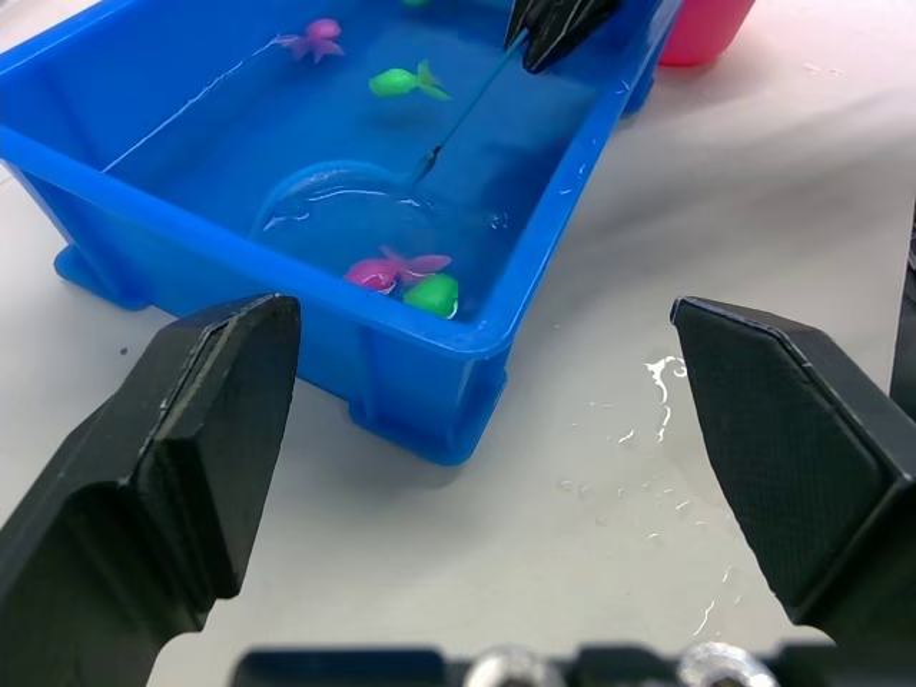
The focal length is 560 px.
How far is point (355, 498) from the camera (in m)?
0.191
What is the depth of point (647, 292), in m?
0.250
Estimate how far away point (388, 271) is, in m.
0.232
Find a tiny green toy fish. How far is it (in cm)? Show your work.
Position in the image: (434, 294)
Endpoints: (416, 285), (457, 301)
Apparent span = sqrt((457 - 416)^2 + (301 - 285)^2) = 44 px
Actual span: about 1.8 cm
Distance = focal length * actual span / apparent span = 560 * 1.8 / 44 = 22.9 cm
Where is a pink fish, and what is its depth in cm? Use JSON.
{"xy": [319, 36], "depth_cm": 30.4}
